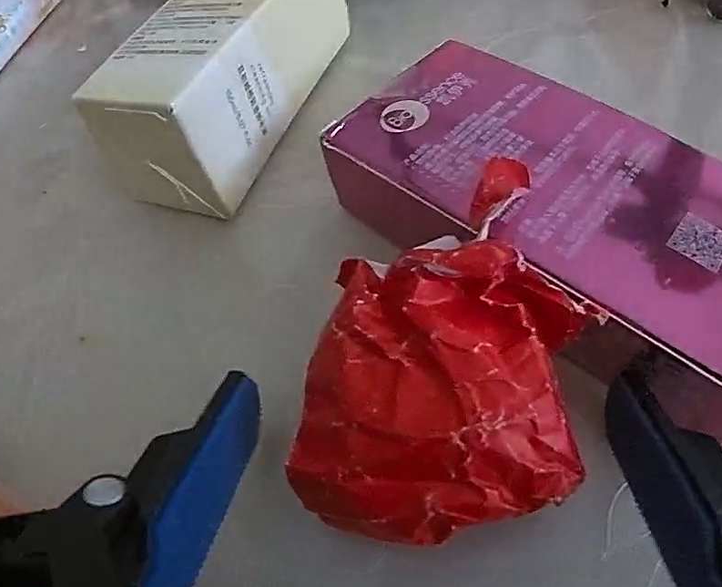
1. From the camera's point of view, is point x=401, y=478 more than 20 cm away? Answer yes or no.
no
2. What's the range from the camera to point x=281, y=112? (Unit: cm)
17.3
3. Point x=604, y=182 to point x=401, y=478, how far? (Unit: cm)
7.7
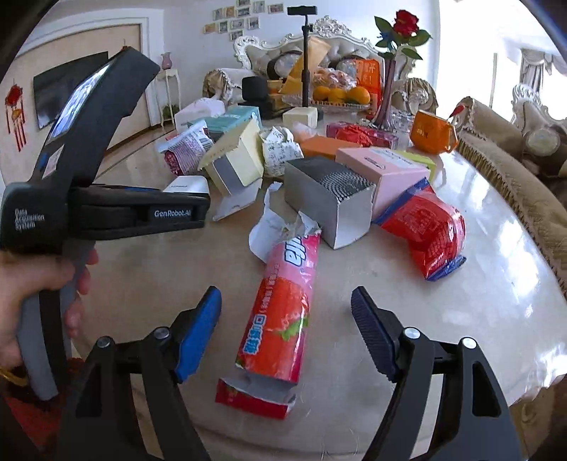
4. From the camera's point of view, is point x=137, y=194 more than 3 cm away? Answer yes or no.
yes
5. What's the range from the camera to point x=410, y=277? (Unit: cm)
13.2
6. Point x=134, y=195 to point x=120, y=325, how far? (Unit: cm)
8.7
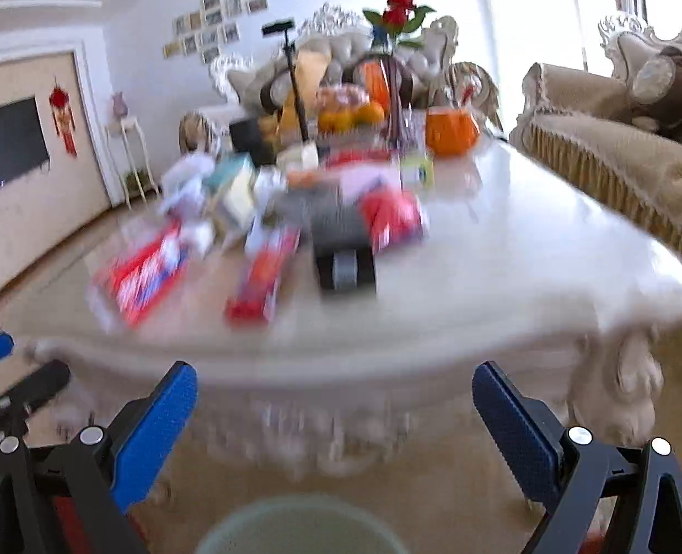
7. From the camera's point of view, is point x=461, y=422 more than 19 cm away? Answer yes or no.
yes
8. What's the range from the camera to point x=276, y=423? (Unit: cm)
26.3
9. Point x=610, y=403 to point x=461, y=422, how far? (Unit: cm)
15.6
